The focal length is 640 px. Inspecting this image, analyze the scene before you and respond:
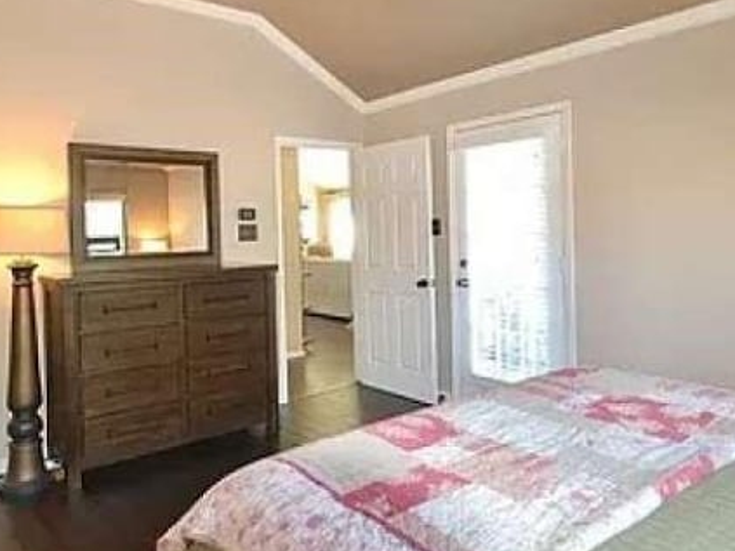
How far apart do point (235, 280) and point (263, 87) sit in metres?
1.61

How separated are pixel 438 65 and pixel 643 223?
1724mm

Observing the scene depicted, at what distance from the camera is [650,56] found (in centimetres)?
365

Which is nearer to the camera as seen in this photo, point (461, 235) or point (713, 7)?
point (713, 7)

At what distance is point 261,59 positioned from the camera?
464 centimetres

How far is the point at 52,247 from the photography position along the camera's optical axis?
325 centimetres

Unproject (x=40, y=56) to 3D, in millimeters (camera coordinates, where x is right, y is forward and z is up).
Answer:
(-1909, 3544, 1279)

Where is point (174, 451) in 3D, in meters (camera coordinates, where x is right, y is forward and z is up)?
(-1.19, 3.92, -1.07)

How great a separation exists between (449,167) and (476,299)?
38.3 inches

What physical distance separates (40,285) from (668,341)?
3522mm

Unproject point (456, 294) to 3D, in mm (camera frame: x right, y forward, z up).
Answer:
(631, 4776, -133)

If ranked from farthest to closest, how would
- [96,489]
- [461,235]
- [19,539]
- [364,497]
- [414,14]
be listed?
[461,235]
[414,14]
[96,489]
[19,539]
[364,497]

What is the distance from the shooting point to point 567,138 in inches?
159

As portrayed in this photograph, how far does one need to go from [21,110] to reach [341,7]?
2.06 m

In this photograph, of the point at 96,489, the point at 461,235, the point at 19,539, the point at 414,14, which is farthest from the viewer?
the point at 461,235

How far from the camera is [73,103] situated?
3.69 meters

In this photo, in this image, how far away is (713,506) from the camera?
1.44m

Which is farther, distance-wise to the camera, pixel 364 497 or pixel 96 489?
pixel 96 489

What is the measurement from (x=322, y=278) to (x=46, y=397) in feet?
21.8

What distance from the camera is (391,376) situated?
5.32m

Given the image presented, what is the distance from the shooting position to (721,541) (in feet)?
4.25

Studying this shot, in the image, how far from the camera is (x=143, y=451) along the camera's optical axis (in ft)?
11.7

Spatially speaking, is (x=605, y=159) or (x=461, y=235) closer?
(x=605, y=159)
